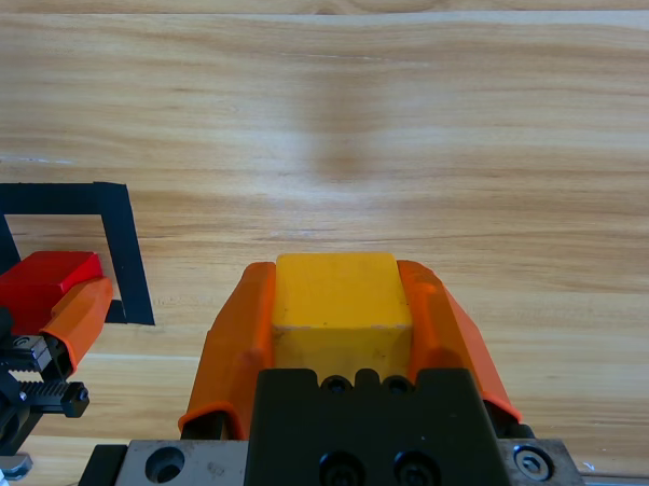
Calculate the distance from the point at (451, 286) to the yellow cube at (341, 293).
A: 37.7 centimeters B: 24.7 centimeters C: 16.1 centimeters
C
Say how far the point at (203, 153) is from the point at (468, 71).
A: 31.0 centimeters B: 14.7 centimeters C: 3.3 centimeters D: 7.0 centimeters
B
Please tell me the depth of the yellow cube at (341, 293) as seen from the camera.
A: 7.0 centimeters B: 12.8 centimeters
B
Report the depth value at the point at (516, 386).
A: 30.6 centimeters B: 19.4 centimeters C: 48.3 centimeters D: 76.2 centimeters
A
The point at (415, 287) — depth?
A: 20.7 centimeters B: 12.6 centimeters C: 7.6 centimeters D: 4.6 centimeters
B
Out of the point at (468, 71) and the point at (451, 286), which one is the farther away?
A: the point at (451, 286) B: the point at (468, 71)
A
